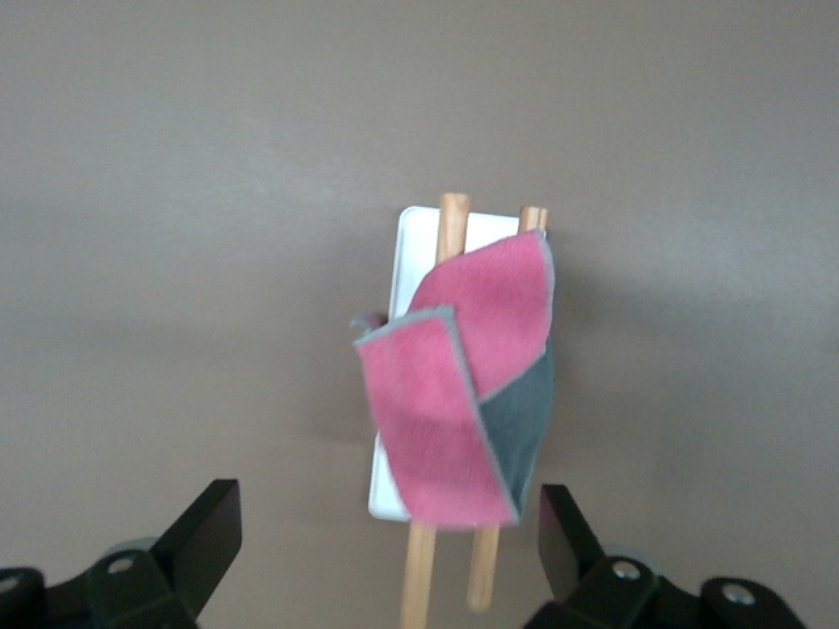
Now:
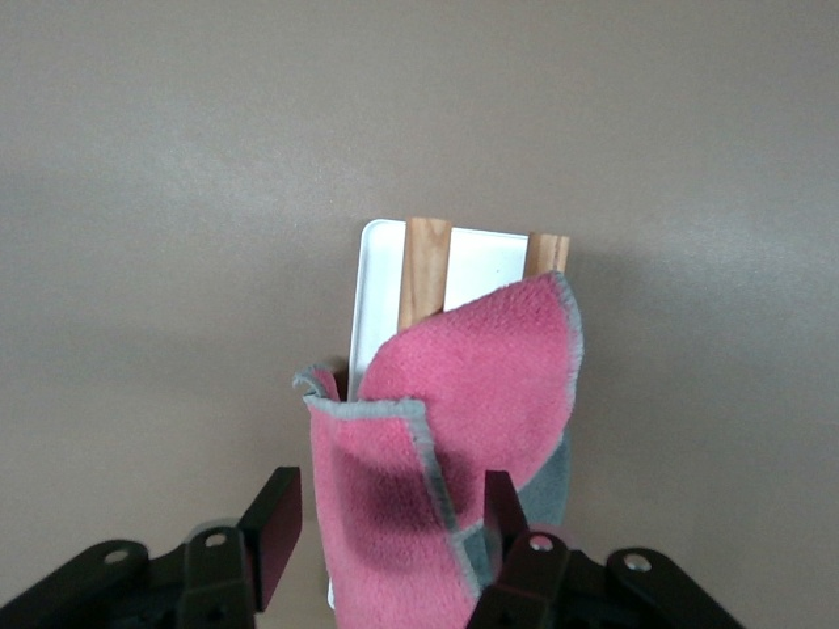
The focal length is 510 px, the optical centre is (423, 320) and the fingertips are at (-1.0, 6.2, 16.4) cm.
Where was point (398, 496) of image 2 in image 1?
[435, 372]
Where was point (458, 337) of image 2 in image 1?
[474, 267]
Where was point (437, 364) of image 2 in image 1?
[461, 285]
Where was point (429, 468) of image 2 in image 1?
[455, 352]
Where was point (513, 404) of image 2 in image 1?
[510, 315]
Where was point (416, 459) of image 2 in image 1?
[447, 345]
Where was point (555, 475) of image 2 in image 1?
[541, 377]
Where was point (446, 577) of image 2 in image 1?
[466, 428]
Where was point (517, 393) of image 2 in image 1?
[512, 308]
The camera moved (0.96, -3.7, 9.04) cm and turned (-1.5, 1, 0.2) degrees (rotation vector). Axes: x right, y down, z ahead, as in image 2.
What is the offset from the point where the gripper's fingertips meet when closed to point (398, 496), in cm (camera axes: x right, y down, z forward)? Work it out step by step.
Match in image 1: (435, 372)
Lens distortion: small
Corrected for the turn = (435, 372) rotated by (1.5, -1, -0.2) degrees = (426, 359)
Shift in y = 359 − 496 = -137 px
Pixels from centre = 359 − 320 = 39 px
Depth = (focal length × move down − pixels from centre × move ahead) / shift = (510 × (-3.7) − 39 × 9.04) / (-137) = (-1887 − 352.56) / (-137) = -2239.56 / (-137) = 16.3 cm
Right of the camera = (x − centre x) × depth / focal length = (398 − 423) × 16.3 / 510 = -0.8 cm
Down from the camera = (y − centre y) × depth / focal length = (496 − 320) × 16.3 / 510 = 5.6 cm
Offset = (right, down, depth) − fingertips = (-0.8, 5.6, 16.3) − (-1.0, 6.2, 16.4) = (0.2, -0.6, -0.1) cm
If I closed now, would that point be between the fingertips? yes
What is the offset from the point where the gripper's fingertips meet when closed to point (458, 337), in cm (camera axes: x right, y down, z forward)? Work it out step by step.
Match in image 1: (474, 267)
Lens distortion: small
Corrected for the turn = (474, 267) rotated by (1.5, -1, -0.2) degrees = (465, 253)
Shift in y = 253 − 337 = -84 px
Pixels from centre = 253 − 320 = -67 px
Depth = (focal length × move down − pixels from centre × move ahead) / shift = (510 × (-3.7) − (-67) × 9.04) / (-84) = (-1887 − (-605.68)) / (-84) = -1281.32 / (-84) = 15.3 cm
Right of the camera = (x − centre x) × depth / focal length = (458 − 423) × 15.3 / 510 = 1.1 cm
Down from the camera = (y − centre y) × depth / focal length = (337 − 320) × 15.3 / 510 = 0.5 cm
Offset = (right, down, depth) − fingertips = (1.1, 0.5, 15.3) − (-1.0, 6.2, 16.4) = (2.1, -5.7, -1.1) cm
If I closed now, would that point be between the fingertips? no
